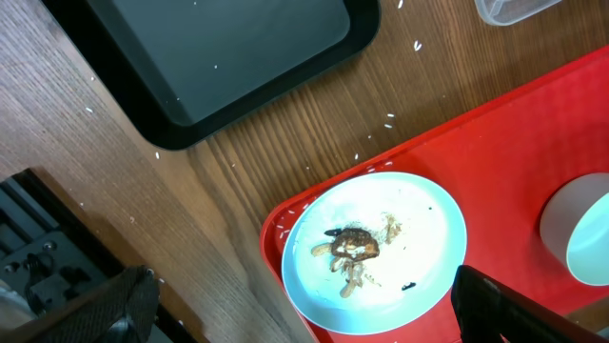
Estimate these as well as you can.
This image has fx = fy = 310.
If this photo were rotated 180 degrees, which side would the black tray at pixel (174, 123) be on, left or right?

Right.

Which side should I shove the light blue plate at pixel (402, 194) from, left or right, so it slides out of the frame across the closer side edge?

Left.

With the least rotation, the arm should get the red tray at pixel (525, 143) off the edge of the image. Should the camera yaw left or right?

Left.

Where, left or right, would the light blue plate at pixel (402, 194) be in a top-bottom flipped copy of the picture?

Right.

